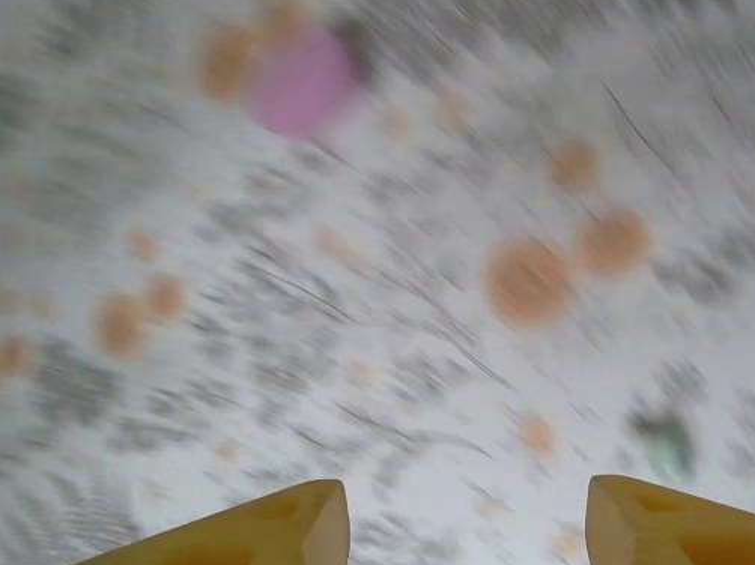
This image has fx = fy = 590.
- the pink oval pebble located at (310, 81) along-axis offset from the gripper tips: 227 mm
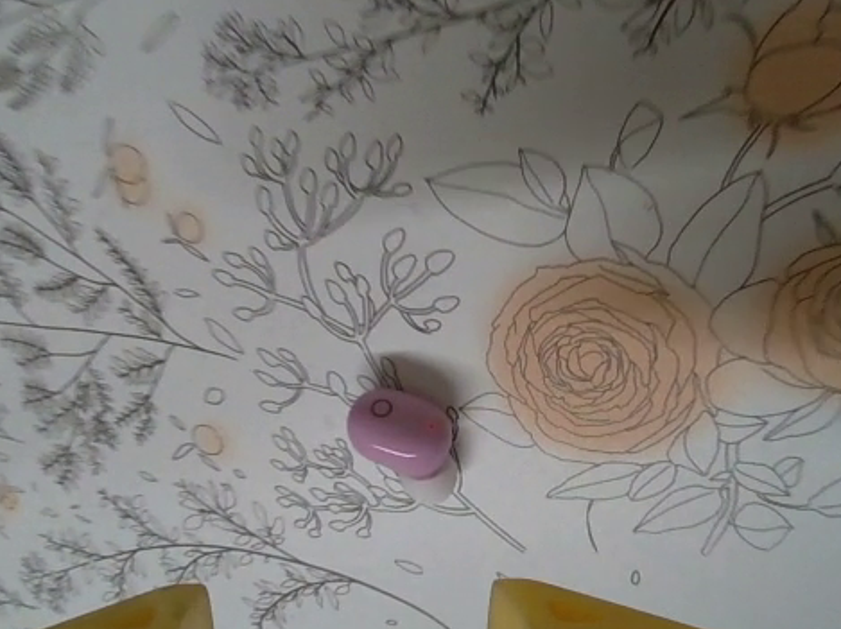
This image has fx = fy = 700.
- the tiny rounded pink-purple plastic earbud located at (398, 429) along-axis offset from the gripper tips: 48 mm
